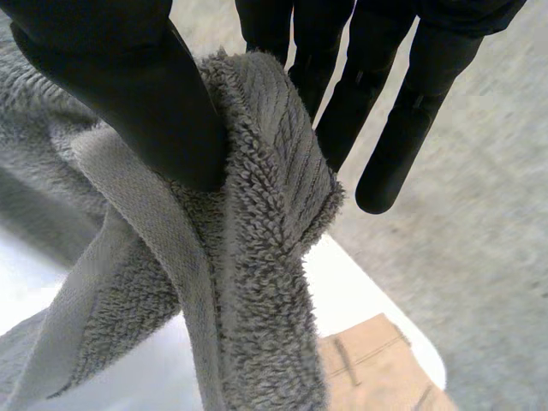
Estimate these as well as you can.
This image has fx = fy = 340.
Input: Range to the surface at (430, 330)?
Output: 64.2cm.
Input: Say which is more distant from the camera: the surface at (498, 196) or the surface at (356, 220).
Output: The surface at (356, 220).
Input: Camera-to-surface at (465, 168) range?
Output: 56.3cm.
Input: Find the depth of the surface at (459, 237).
Output: 58.8cm.
Input: please estimate depth for the surface at (163, 361)
Output: 30.4cm.
Input: What's the range from the camera to the surface at (400, 242)?
Output: 63.8cm.
